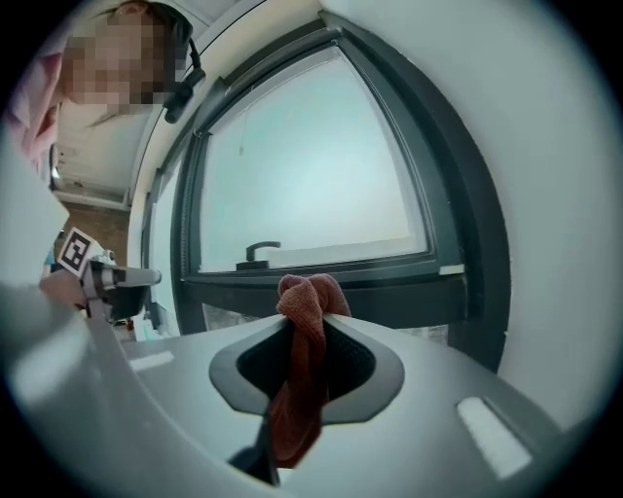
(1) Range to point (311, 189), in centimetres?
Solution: Its depth is about 33.4 cm.
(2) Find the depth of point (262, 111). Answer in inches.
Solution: Close to 18.0 in.
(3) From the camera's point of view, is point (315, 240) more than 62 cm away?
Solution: no
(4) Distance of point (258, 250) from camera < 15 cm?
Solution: no
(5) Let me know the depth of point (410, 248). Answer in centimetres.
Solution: 23.4 cm, roughly.
